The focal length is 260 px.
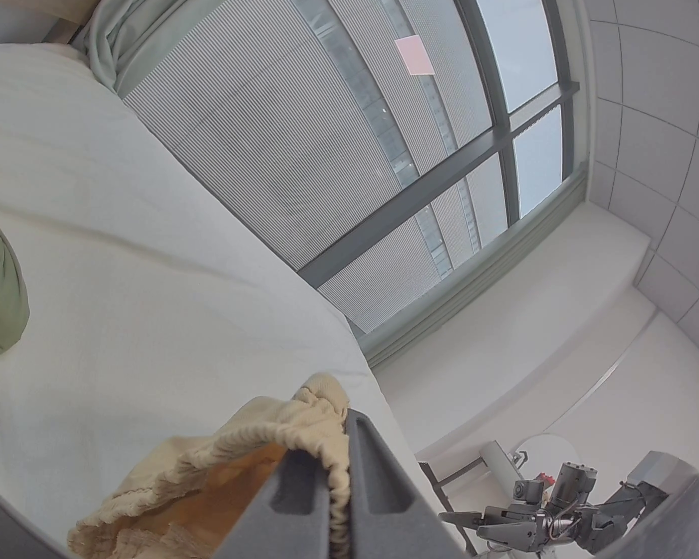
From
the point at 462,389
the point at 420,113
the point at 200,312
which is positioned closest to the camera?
the point at 200,312

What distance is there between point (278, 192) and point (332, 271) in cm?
54.2

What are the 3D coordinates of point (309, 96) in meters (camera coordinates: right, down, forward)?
(-0.171, -0.820, 1.009)

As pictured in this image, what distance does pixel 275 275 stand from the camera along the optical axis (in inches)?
40.85

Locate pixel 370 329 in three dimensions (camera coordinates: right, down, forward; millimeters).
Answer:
(164, 396, 2037)

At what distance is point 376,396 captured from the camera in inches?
45.90

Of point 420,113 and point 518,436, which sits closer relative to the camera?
point 420,113

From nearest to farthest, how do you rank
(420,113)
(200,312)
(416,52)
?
(200,312)
(416,52)
(420,113)

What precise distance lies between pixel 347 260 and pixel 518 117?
1.54 m

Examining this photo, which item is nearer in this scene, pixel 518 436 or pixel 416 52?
pixel 416 52

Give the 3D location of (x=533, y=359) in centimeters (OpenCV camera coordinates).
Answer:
(137.6, 59.0, 168.1)

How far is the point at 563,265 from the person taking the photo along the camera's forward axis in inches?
74.79

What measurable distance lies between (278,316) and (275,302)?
6.8cm

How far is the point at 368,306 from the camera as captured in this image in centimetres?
186.9

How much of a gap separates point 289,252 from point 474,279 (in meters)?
1.42

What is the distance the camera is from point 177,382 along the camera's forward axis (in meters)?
0.32

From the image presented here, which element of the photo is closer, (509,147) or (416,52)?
(416,52)

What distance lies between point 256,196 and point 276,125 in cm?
35.5

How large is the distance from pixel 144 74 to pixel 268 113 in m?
0.53

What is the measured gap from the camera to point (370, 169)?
4.510 feet

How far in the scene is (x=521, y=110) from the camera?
146.3 cm

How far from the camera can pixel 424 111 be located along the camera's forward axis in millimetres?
1261

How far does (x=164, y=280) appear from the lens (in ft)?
1.39
